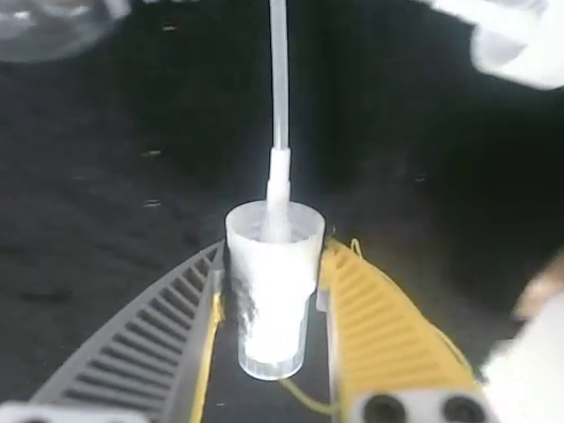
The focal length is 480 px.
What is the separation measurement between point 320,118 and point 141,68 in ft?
0.160

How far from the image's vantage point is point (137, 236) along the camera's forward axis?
148mm

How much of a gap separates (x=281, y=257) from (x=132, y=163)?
0.172 feet

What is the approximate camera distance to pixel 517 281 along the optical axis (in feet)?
0.503

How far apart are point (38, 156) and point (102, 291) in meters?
0.047

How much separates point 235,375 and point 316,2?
12.4 cm

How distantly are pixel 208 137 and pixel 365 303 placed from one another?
6.2cm

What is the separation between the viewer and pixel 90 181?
0.457 feet

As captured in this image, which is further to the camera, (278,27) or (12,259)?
(12,259)

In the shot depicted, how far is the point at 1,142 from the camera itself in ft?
0.440

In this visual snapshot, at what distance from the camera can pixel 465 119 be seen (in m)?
0.130

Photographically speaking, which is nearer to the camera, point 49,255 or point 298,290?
point 298,290

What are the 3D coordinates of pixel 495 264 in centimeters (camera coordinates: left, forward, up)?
(-6.6, 15.1, -1.6)

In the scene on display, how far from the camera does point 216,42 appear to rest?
12.2cm

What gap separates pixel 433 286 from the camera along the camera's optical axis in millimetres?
154

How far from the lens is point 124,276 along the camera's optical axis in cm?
15.4

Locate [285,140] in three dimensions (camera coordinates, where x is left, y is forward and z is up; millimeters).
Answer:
(-1, 132, 19)

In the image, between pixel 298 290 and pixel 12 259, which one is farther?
pixel 12 259

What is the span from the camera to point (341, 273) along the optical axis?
11.9 cm

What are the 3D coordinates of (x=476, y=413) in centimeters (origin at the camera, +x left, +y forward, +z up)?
(-3.0, 7.7, -3.2)
